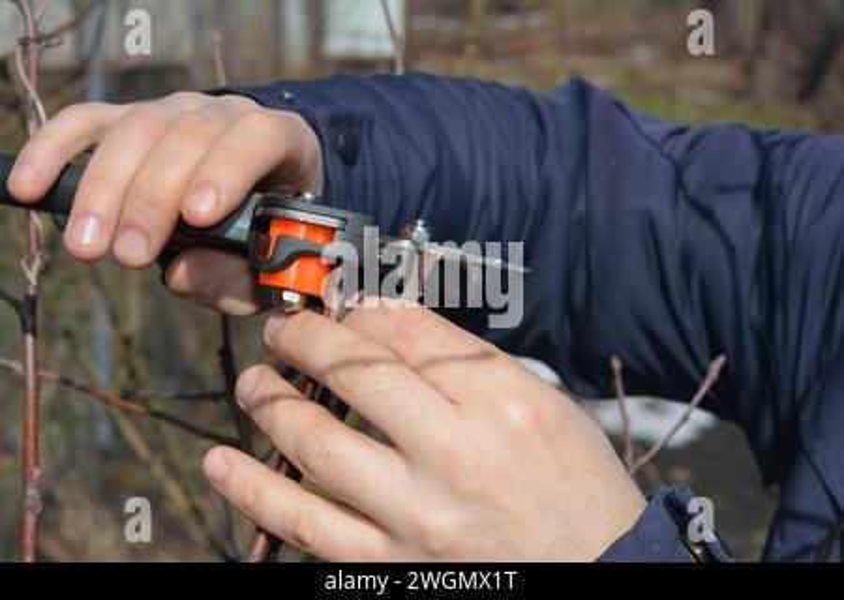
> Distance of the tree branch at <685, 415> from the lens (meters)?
0.942 m
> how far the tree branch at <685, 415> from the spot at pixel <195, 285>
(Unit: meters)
0.259 m
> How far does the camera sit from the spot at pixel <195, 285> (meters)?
0.830 m
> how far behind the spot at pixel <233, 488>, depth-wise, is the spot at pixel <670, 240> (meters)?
0.331 m
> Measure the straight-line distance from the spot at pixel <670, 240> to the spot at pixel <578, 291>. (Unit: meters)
0.057 m
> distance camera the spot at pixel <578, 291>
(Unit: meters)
1.049 m
